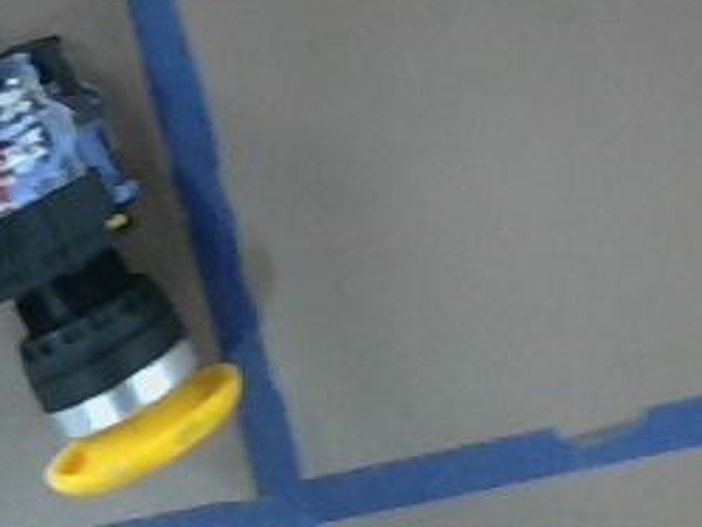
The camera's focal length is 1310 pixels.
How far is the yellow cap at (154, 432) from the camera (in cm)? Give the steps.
Real size ≈ 3.7 cm
Edge pixels: (54, 489), (241, 384)
Size in the image = √((241 - 54)² + (489 - 384)²) = 214 px
Depth = focal length × real size / size in the image = 1310 × 3.7 / 214 = 22.6 cm
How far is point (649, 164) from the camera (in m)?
0.239
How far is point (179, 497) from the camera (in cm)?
26.0
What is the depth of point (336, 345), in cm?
25.1
